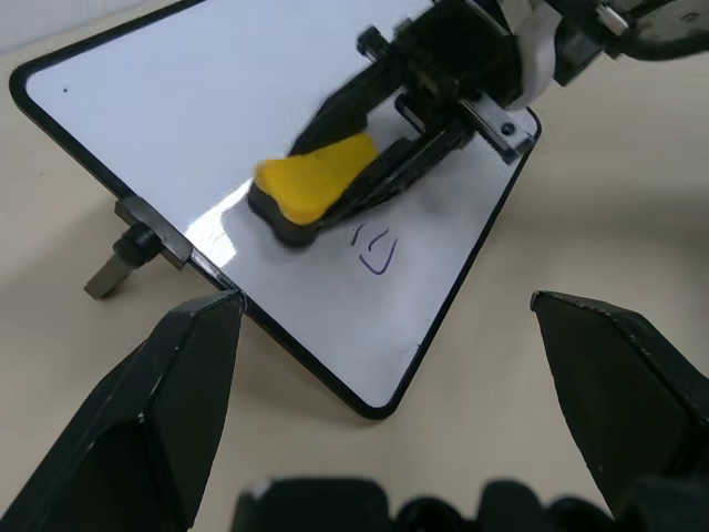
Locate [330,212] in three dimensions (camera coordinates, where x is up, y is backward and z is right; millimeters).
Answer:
(24, -185, -10)

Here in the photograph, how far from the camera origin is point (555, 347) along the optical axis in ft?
0.304

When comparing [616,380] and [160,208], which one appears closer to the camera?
[616,380]

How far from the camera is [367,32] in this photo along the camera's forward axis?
0.199 meters

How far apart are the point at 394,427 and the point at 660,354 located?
0.140m

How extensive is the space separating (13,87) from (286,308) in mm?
138

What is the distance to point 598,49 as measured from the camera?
0.608ft

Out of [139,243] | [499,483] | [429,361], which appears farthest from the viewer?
[429,361]

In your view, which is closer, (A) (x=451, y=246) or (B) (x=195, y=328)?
(B) (x=195, y=328)

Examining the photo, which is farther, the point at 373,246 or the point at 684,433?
the point at 373,246

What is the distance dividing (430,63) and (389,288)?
0.341 feet

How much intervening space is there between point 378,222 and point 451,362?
0.080m

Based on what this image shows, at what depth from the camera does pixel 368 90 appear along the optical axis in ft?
0.605

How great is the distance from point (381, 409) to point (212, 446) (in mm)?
121

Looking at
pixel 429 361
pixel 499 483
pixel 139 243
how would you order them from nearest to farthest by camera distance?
pixel 499 483, pixel 139 243, pixel 429 361

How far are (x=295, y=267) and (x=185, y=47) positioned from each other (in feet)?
0.402

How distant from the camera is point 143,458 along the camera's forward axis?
0.198 ft

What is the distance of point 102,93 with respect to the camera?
7.16 inches

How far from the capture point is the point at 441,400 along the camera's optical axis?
200 mm

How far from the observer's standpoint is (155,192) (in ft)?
0.591

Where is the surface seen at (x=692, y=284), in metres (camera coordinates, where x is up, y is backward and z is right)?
(-0.008, -0.244, 0.194)

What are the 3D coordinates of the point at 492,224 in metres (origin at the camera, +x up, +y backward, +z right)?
(0.028, -0.270, 0.086)

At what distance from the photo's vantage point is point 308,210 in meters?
0.176
